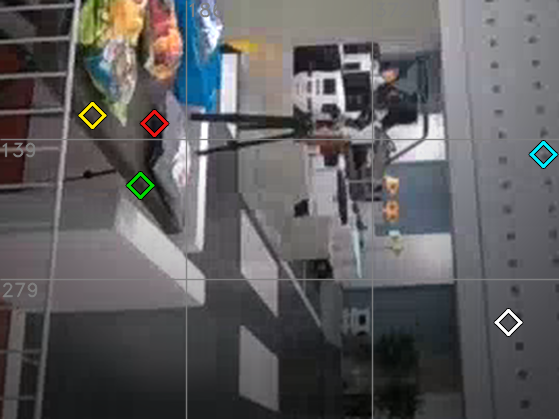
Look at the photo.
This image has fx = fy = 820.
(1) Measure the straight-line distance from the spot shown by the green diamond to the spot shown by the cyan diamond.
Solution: 1.23 m
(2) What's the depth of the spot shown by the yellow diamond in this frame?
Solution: 1.36 m
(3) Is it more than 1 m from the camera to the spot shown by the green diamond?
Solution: yes
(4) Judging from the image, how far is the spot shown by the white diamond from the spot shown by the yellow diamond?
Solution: 1.03 m
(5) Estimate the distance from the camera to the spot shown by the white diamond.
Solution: 0.45 m
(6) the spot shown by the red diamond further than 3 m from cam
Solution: no
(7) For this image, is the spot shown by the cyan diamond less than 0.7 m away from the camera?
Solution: yes
